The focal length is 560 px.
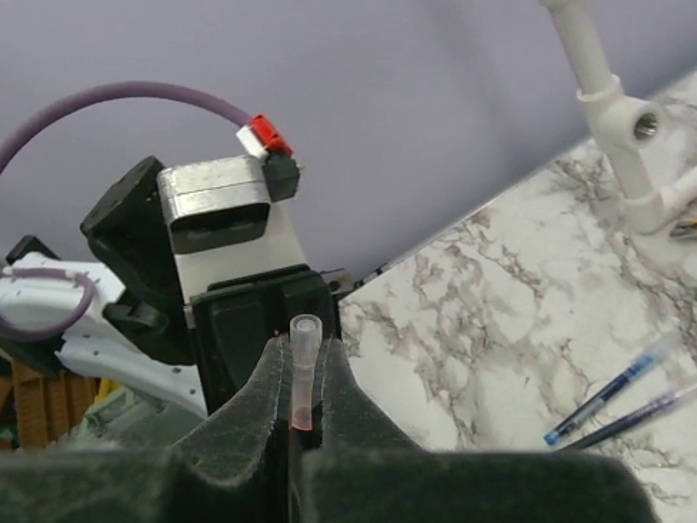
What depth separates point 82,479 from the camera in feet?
0.103

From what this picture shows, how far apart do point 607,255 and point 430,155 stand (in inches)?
10.22

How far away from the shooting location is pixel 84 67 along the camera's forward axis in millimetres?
588

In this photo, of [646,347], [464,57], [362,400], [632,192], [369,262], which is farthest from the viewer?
[369,262]

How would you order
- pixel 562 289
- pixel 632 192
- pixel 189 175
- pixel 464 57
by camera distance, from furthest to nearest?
pixel 464 57 > pixel 562 289 > pixel 632 192 > pixel 189 175

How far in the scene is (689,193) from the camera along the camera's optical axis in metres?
0.542

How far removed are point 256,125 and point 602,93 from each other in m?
0.338

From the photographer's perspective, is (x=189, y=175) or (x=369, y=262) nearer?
(x=189, y=175)

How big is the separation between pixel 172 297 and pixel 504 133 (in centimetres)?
54.5

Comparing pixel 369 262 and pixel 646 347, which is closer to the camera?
pixel 646 347

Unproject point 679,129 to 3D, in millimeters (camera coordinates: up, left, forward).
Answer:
(149, -372, 638)

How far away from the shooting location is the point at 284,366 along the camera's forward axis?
4.67 inches

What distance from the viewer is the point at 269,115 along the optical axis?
2.171ft

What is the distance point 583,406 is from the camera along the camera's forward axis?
0.472 meters

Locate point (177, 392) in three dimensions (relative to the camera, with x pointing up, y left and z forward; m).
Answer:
(-0.121, 0.157, 0.509)

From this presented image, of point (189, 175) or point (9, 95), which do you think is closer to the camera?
point (189, 175)

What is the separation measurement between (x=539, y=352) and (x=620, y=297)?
3.59 inches

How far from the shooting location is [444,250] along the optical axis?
715 mm

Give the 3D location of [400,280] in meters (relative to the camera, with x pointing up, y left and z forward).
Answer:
(-0.025, -0.067, 0.724)

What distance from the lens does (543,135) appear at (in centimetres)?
75.0

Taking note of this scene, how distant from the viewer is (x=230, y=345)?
0.235 metres

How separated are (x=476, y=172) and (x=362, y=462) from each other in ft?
2.492

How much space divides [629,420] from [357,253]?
42.9cm
